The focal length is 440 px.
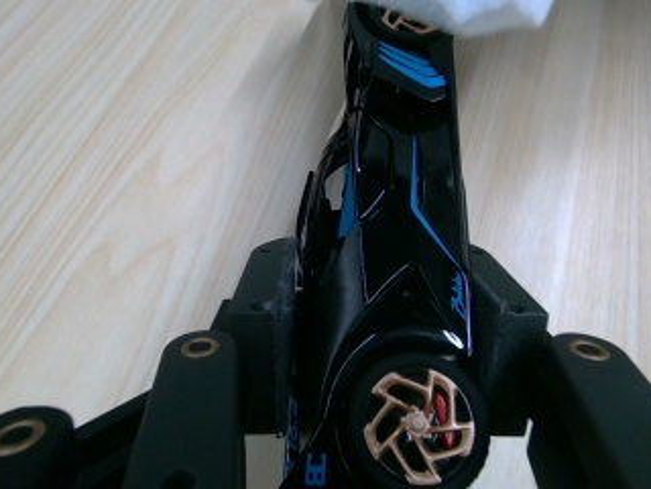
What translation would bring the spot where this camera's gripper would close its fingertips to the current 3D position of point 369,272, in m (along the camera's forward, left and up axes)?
(-0.034, 0.002, 0.003)

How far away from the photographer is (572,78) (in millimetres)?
176

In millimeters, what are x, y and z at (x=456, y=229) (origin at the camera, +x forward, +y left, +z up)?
(83, -25, 3)

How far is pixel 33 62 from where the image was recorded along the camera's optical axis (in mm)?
196

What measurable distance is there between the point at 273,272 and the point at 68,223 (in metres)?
0.113

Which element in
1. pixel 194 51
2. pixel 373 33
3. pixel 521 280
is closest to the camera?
pixel 373 33

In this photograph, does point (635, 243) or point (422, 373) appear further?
point (635, 243)

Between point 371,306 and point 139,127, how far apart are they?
143 millimetres

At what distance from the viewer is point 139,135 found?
0.176 m

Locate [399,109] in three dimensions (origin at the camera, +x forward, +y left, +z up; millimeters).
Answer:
(99, -17, 30)

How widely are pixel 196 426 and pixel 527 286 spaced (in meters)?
0.120

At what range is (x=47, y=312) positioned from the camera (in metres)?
0.148

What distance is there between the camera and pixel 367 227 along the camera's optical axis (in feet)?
0.275

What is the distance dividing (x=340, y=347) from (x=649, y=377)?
4.30 inches

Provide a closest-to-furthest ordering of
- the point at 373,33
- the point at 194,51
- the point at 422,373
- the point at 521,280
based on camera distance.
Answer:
the point at 422,373 < the point at 373,33 < the point at 521,280 < the point at 194,51

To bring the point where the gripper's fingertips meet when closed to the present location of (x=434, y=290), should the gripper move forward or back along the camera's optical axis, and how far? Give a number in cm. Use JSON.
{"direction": "back", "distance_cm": 3.6}

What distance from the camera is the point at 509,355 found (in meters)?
0.072

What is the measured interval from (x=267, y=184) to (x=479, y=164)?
78 millimetres

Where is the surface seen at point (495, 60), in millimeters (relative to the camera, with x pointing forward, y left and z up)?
(182, -71, 76)

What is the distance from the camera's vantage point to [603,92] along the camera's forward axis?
173 mm

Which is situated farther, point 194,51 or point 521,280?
point 194,51

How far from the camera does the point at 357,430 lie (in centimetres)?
6.9

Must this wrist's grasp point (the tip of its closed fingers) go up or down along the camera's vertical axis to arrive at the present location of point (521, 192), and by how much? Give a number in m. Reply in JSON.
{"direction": "up", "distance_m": 0.026}

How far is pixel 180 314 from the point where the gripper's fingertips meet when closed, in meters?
0.068

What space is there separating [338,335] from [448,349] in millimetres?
19

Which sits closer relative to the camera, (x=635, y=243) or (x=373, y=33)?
(x=373, y=33)

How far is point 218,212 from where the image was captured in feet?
0.524
